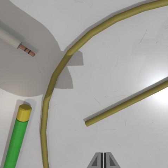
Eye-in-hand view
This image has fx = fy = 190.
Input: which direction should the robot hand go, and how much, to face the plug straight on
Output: left: 0.074 metres, up: 0.065 metres
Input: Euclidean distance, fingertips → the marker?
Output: 0.098 metres
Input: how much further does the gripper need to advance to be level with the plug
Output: 0.062 metres
